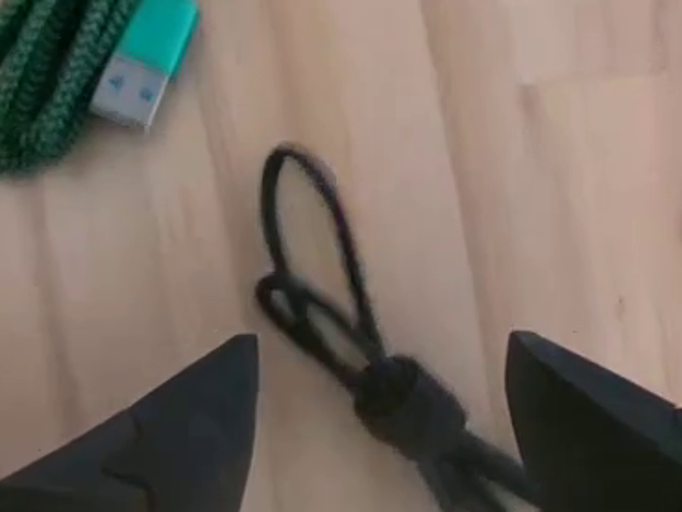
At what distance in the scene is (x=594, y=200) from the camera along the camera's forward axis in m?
0.158

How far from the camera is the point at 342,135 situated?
141 mm

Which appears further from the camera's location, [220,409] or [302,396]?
[302,396]

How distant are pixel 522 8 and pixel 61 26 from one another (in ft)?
0.360

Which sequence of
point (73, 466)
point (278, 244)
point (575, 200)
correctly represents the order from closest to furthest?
point (73, 466), point (278, 244), point (575, 200)

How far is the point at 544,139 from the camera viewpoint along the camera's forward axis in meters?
0.155

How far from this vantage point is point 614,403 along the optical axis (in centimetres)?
7.8

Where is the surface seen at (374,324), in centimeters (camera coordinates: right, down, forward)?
(0.8, 1.6, 13.8)

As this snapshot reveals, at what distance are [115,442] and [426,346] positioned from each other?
93 millimetres

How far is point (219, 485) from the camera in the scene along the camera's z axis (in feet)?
0.257

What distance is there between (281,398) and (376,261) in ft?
0.125

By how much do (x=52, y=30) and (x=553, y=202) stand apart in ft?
0.397

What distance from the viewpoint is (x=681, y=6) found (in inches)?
6.60

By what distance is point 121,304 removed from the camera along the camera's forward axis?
127 mm

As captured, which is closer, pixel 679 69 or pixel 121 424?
pixel 121 424

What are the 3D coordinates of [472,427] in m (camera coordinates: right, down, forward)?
(0.032, 0.042, 0.147)

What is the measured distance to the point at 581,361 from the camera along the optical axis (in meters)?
0.094
